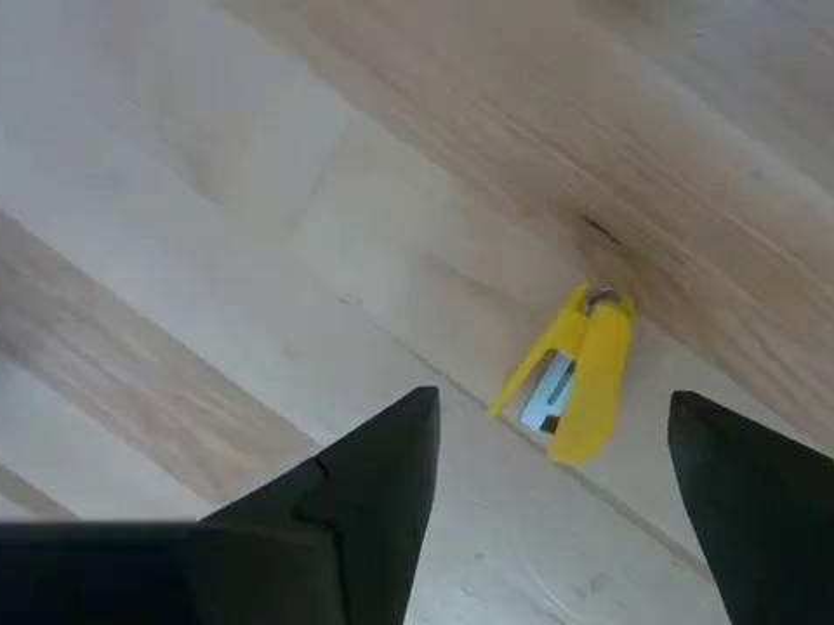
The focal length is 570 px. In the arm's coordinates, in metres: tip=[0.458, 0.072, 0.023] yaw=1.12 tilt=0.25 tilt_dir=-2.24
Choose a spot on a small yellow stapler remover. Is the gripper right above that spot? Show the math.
Small yellow stapler remover: pixel (569, 410)
Spot straight below the gripper: (571, 380)
Offset right in the image ≈ 0.000 m
Offset up in the image ≈ -0.008 m
Image right, in the arm's axes = (cos(yaw), sin(yaw)) = (cos(1.12), sin(1.12)) = (0.436, 0.900)
Image up, in the arm's axes = (-sin(yaw), cos(yaw)) = (-0.900, 0.436)
Move = offset right * image right + offset up * image up = 0.000 * (0.436, 0.900) + (-0.008) * (-0.900, 0.436) = (0.007, -0.003) m
New position = tip + move = (0.458, 0.072) + (0.007, -0.003) = (0.465, 0.069) m
Length of the move = sqrt(0.007^2 + (-0.003)^2) = 0.008 m
Lined up (within 0.02 m)? 0.008 < 0.02, so yes
